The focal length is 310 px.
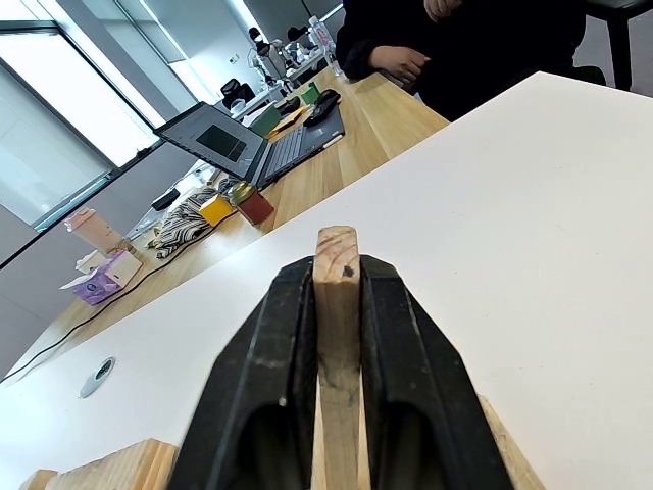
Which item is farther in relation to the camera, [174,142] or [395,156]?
[174,142]

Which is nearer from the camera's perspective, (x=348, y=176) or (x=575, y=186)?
(x=575, y=186)

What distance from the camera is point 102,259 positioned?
3.059ft

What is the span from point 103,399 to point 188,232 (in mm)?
436

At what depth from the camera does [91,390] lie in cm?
41.6

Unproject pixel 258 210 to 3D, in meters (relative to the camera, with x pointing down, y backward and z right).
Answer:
(-0.080, -0.564, -0.136)

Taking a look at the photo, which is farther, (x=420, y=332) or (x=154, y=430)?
(x=154, y=430)

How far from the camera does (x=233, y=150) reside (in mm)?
827

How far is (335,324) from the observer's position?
0.081 meters

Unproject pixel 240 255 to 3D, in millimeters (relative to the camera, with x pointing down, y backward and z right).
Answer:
(2, -465, -140)

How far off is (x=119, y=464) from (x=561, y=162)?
410 mm

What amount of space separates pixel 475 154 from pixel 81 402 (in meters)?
0.571

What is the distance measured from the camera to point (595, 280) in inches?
6.64

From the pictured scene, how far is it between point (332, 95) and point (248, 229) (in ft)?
2.148

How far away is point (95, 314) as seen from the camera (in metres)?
0.724

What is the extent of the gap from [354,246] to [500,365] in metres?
0.127

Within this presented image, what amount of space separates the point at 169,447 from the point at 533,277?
291mm

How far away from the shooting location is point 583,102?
0.282 m

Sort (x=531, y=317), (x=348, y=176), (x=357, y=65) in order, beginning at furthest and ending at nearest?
(x=357, y=65)
(x=348, y=176)
(x=531, y=317)

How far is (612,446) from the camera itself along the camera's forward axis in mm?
120

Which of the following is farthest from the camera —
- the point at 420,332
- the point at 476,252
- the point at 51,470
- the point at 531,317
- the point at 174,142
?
the point at 174,142

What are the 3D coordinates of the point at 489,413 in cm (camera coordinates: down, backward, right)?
(7.5, -14.7, 7.3)

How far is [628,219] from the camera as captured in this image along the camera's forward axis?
182 mm
